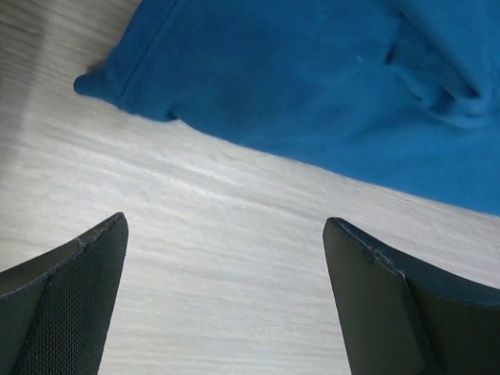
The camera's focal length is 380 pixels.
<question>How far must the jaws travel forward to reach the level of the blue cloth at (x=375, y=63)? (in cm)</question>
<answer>8.7</answer>
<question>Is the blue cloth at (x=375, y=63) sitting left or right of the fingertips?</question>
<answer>right</answer>
